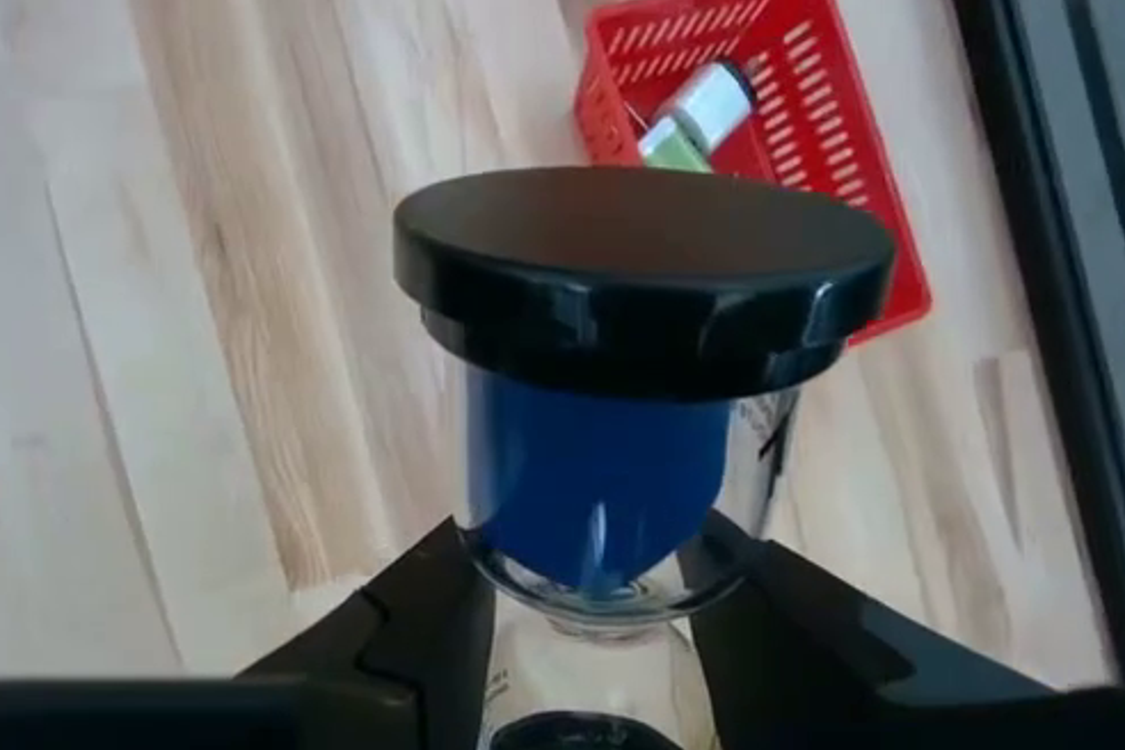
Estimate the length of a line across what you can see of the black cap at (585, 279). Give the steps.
Physical size ≈ 4.0 cm
Endpoints: (395, 267), (884, 298)
Apparent size = √((884 - 395)² + (298 - 267)²) = 490 px
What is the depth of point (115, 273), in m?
0.273
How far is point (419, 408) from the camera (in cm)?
30.3
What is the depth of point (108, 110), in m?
0.275
